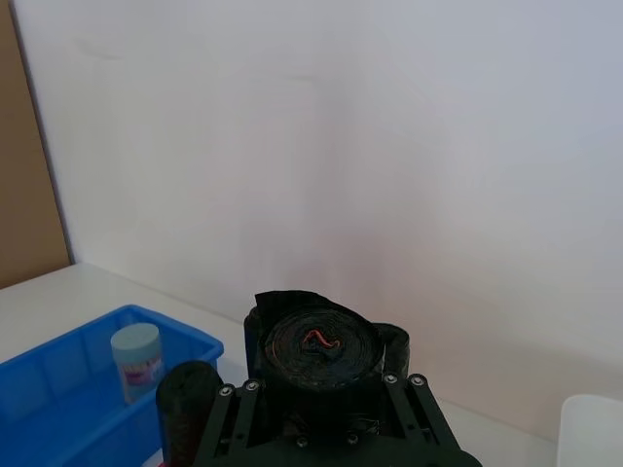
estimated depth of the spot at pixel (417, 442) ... 4.6 inches.
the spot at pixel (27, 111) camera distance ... 26.7 inches.
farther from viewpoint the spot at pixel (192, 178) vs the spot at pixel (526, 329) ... The spot at pixel (192, 178).
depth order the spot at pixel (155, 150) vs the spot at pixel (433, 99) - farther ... The spot at pixel (155, 150).
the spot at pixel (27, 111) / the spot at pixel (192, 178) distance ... 15.1 inches.
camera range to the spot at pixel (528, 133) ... 12.6 inches.
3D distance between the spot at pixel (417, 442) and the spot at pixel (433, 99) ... 12.2 inches.
